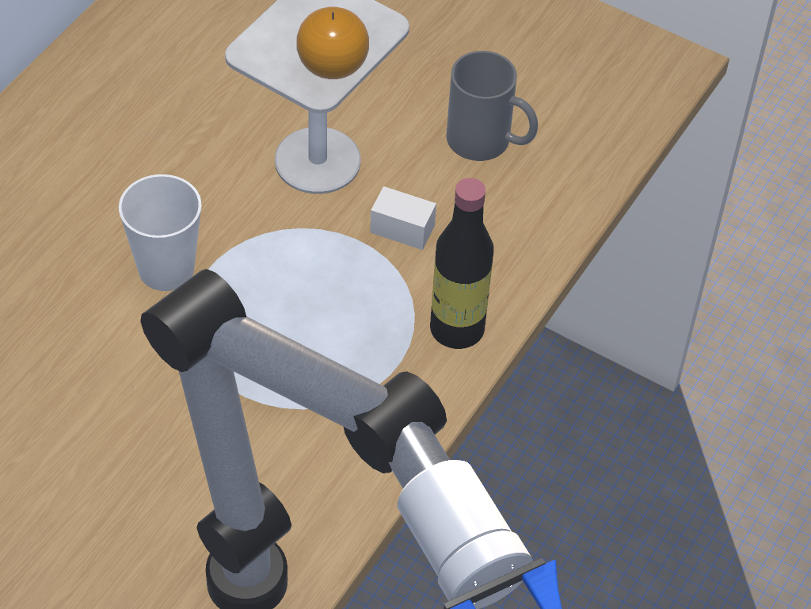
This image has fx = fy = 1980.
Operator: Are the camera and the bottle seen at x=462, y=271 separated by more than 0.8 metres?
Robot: yes
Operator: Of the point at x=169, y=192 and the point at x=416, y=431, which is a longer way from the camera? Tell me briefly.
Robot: The point at x=169, y=192 is deeper.
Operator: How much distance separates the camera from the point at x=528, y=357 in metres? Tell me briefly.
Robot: 3.15 metres.
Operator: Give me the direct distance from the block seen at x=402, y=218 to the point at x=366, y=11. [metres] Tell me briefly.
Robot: Around 0.23 metres, point to point.
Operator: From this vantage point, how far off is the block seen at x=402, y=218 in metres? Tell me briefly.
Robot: 2.19 metres.
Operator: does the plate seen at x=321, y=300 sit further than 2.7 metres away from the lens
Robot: no
